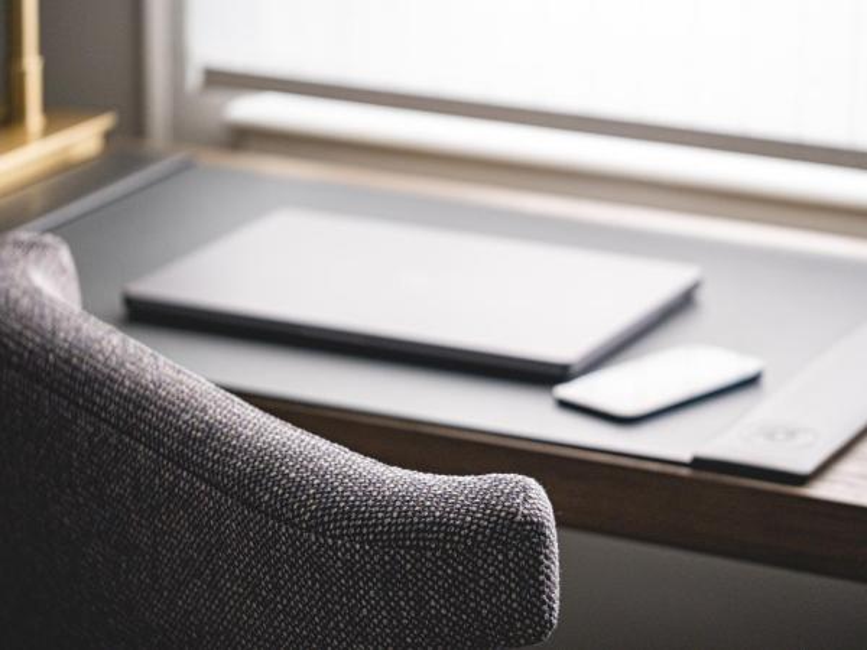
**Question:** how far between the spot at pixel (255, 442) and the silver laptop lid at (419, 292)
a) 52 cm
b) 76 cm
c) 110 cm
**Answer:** a)

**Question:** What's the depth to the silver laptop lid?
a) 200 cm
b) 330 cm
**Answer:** a)

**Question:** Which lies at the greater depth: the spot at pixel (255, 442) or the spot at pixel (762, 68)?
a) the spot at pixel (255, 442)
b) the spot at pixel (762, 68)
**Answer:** b)

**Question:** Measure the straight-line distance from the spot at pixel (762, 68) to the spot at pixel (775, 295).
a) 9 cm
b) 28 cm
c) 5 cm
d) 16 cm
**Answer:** b)

